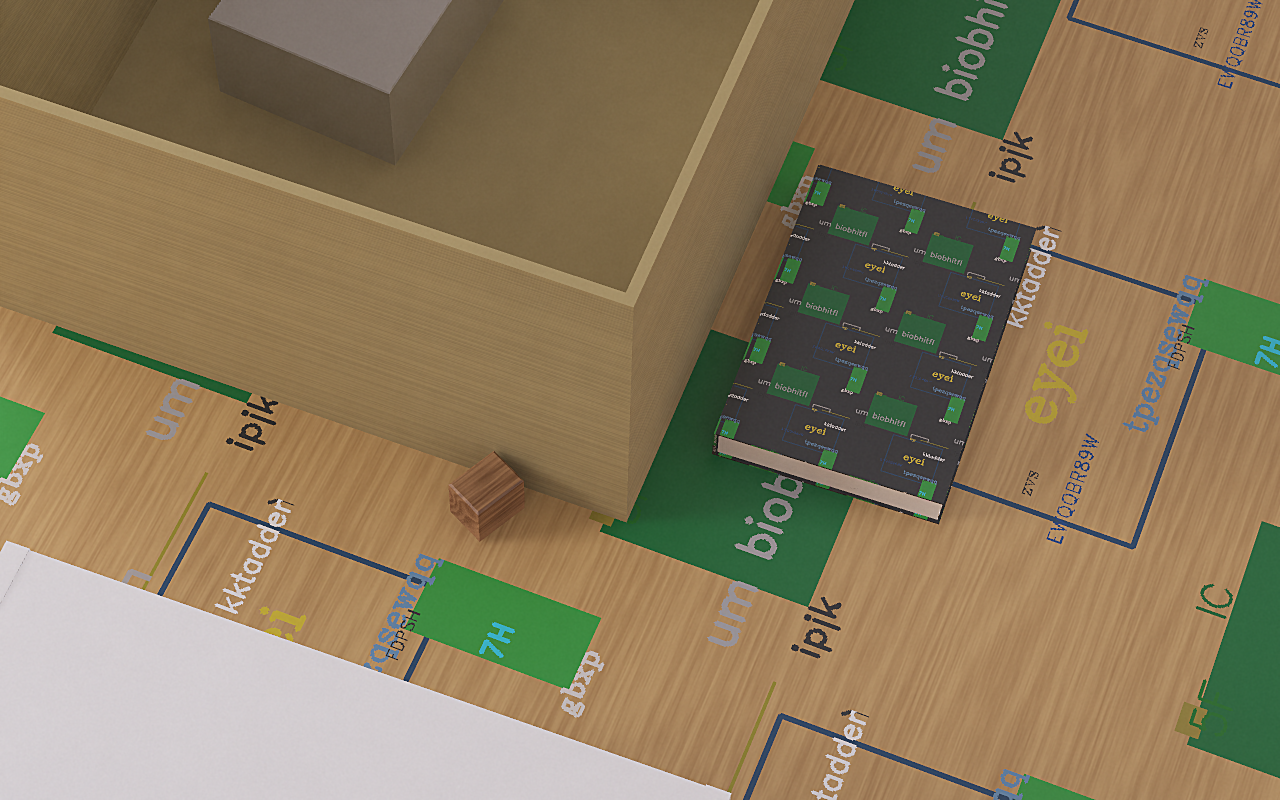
camera depth of the block at column 486, row 496: 163 centimeters
depth to the book at column 875, row 343: 170 centimeters
the spot at column 604, row 42 depth estimate: 183 centimeters
camera-to-spot at column 303, row 247 distance: 154 centimeters
